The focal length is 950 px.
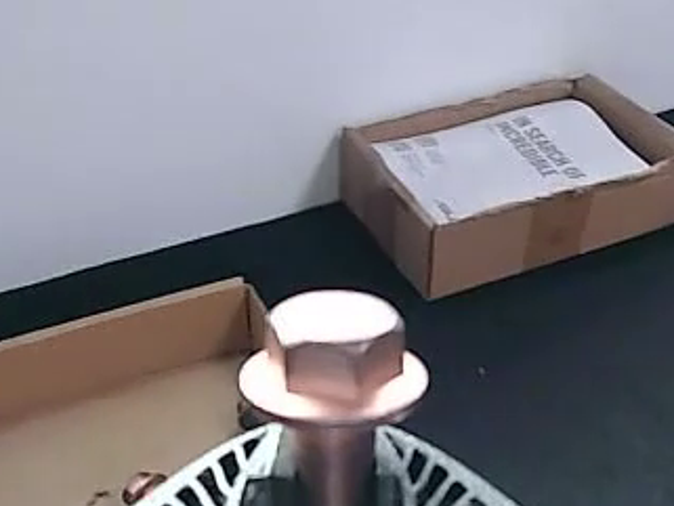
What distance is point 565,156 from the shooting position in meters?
0.557

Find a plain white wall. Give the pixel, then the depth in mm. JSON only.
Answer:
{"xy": [169, 5], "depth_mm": 478}

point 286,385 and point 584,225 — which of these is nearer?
point 286,385

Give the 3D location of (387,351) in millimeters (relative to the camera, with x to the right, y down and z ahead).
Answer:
(6, 12, 116)

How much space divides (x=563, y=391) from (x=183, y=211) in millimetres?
235

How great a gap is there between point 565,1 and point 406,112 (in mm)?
124

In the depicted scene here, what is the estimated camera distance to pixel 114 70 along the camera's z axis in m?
0.484

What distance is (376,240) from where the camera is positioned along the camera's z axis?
1.804 ft

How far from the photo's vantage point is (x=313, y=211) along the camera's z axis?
580 mm

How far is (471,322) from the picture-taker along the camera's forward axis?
500 mm

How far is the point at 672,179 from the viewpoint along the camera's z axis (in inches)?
21.46

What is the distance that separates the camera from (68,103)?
19.01 inches

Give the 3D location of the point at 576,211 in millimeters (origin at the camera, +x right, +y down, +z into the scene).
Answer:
(134, -24, 524)

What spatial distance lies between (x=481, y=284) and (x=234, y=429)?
167mm

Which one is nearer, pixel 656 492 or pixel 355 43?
pixel 656 492

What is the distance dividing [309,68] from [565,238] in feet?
0.567

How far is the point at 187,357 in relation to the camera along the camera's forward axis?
18.57 inches
